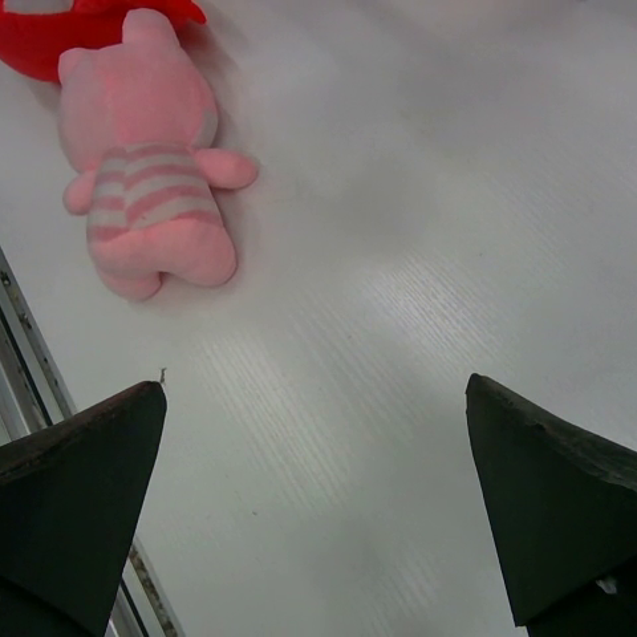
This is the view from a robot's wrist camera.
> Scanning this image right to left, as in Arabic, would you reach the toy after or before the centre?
After.
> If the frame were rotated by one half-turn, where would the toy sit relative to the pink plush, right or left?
Right.
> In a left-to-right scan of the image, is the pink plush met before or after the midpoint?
Before.
